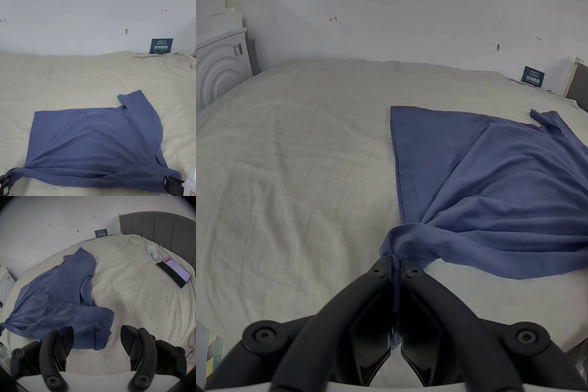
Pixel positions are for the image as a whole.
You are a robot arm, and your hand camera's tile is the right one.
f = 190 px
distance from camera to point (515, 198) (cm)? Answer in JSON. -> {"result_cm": 25.6}
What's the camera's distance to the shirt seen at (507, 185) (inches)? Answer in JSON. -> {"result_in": 10.7}
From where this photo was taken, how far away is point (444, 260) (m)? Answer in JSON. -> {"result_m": 0.198}
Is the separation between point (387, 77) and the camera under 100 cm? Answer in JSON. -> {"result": true}
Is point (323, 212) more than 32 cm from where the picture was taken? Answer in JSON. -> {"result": false}
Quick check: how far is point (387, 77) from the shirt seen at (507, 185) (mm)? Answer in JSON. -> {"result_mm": 555}
